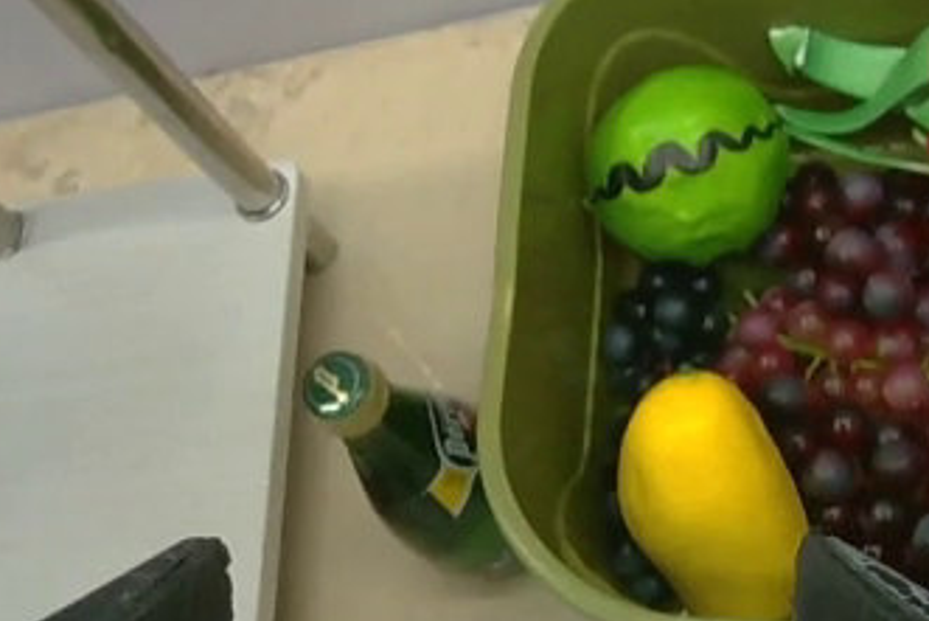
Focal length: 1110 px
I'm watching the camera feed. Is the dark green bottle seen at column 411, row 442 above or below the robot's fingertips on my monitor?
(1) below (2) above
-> 2
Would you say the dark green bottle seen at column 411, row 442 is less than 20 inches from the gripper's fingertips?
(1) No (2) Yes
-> 2
